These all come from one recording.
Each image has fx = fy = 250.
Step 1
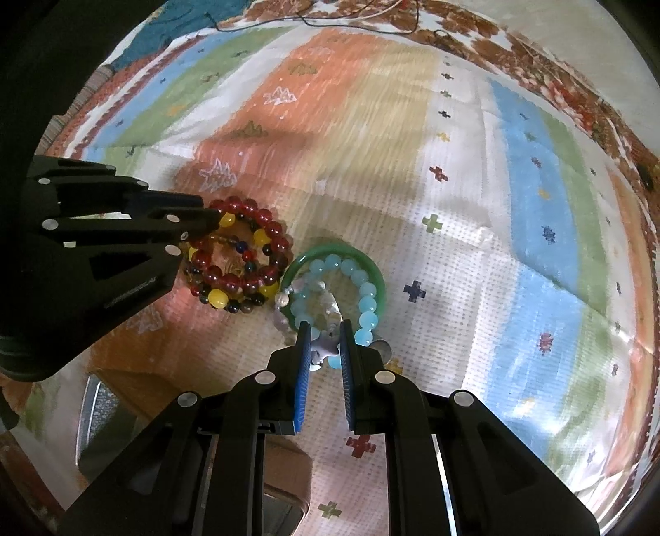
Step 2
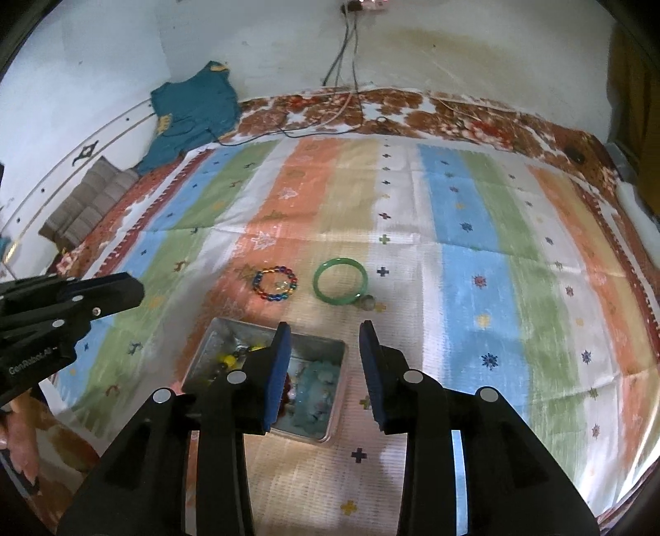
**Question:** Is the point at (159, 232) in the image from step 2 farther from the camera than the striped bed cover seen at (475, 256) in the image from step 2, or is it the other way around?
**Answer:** The point at (159, 232) in the image from step 2

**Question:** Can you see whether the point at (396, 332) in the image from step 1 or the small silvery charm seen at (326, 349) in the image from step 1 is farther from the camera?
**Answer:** The point at (396, 332) in the image from step 1

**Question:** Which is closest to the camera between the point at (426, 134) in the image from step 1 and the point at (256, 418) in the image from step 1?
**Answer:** The point at (256, 418) in the image from step 1

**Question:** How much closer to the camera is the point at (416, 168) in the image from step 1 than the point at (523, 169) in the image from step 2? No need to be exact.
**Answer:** 12 inches

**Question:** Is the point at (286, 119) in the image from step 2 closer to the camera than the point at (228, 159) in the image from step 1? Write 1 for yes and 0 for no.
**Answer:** 0

